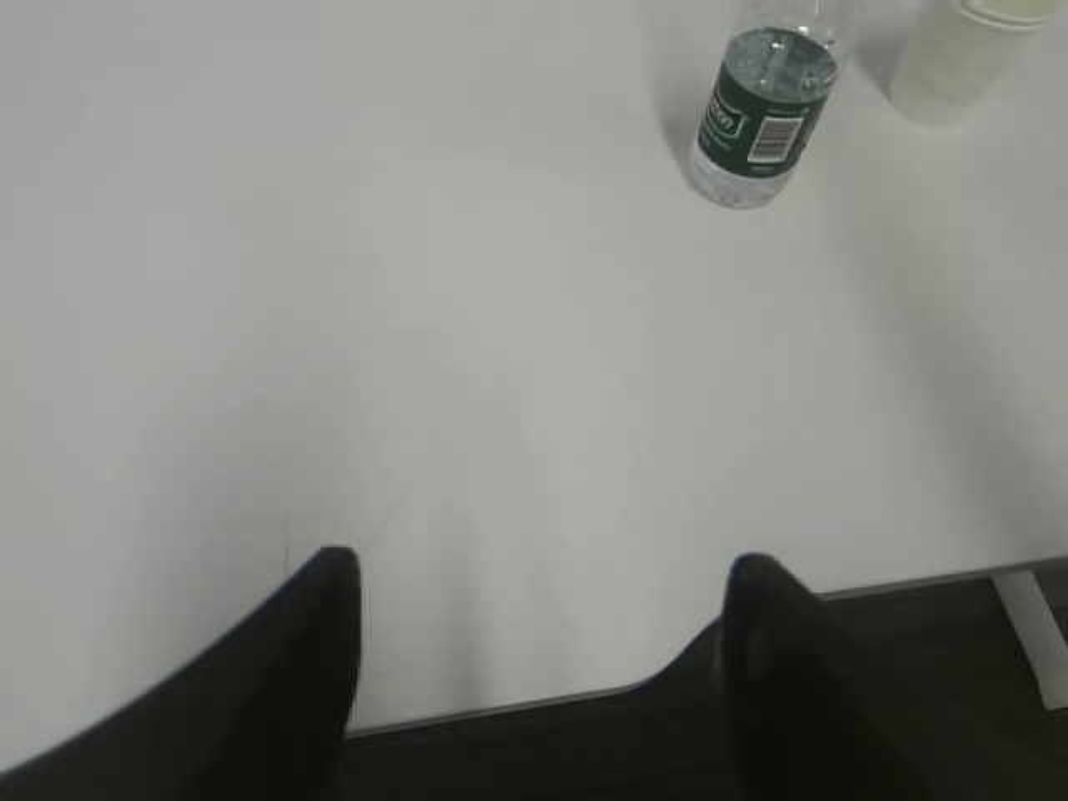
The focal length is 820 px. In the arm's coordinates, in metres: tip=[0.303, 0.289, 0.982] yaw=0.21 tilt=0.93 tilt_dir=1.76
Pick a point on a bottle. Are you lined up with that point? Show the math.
Bottle: pixel (788, 50)
Going straight down, the gripper lands at: (521, 769)
Error right in the picture ≈ 0.114 m
Error up in the picture ≈ 0.284 m
Picture right, in the arm's axes = (cos(yaw), sin(yaw)) = (cos(0.21), sin(0.21)) = (0.978, 0.208)
Picture up, in the arm's axes = (-sin(yaw), cos(yaw)) = (-0.208, 0.978)
Move = error right × picture right + error up × picture up = 0.114 × (0.978, 0.208) + 0.284 × (-0.208, 0.978) = (0.052, 0.301) m
Goal = tip + move = (0.303, 0.289) + (0.052, 0.301) = (0.355, 0.590) m
Length of the move = √(0.052² + 0.301²) = 0.305 m
Lined up (within 0.02 m)? 0.305 ≥ 0.02, so no
